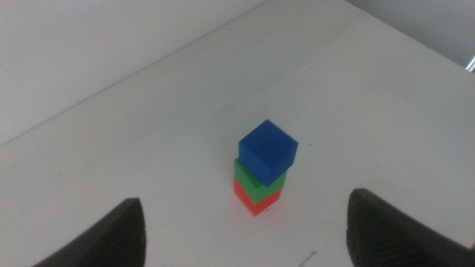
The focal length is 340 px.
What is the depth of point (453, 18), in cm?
74.0
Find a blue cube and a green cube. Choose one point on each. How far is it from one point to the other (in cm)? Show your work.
Blue cube: pixel (268, 147), depth ≈ 38.1 cm
Green cube: pixel (257, 192), depth ≈ 41.8 cm
Difference in the image plane ≈ 5.9 cm
Depth difference = 41.8 − 38.1 = 3.7 cm
Distance = √(difference in the image plane² + depth difference²) = √(5.9² + 3.7²) = 7.0 cm
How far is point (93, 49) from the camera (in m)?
0.573
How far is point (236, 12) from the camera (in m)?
0.772
